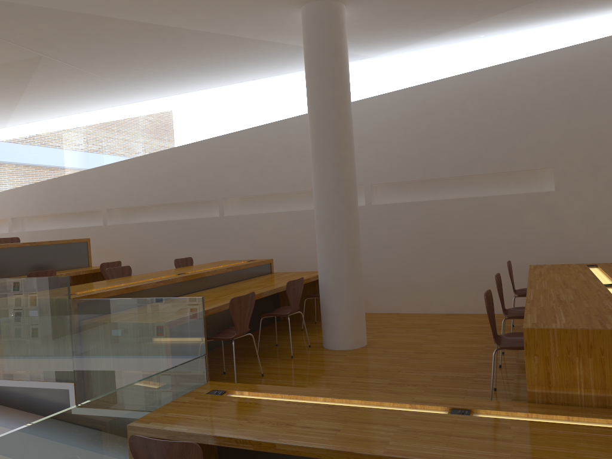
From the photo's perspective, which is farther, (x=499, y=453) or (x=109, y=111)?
(x=109, y=111)

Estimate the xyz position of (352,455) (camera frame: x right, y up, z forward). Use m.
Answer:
(0.20, -0.95, 2.24)

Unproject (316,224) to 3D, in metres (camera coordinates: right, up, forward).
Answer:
(0.10, 0.05, 5.08)

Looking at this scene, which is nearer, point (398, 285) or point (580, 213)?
point (580, 213)

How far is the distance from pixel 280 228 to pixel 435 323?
2.51 m

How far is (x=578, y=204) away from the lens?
582cm

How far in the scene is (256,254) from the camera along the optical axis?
24.4 ft

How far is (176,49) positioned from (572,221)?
491 cm

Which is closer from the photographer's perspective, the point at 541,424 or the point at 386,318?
the point at 541,424

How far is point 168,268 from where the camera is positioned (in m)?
8.06

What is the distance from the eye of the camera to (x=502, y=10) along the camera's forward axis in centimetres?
533

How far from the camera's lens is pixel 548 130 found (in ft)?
19.4

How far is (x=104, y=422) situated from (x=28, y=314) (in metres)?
1.63

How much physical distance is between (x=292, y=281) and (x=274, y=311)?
1.56 ft

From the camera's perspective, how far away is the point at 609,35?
5742mm

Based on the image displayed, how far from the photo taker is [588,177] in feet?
18.9

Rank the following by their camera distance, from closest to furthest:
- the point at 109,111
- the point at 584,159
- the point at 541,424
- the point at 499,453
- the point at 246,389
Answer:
the point at 499,453 < the point at 541,424 < the point at 246,389 < the point at 584,159 < the point at 109,111

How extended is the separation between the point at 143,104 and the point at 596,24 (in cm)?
622

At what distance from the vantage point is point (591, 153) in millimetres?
5750

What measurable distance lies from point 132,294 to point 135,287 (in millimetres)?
59

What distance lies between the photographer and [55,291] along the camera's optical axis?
383cm

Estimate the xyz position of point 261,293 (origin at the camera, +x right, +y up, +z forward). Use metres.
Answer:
(-0.40, -0.58, 4.81)

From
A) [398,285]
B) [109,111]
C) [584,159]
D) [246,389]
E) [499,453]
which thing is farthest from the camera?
[109,111]
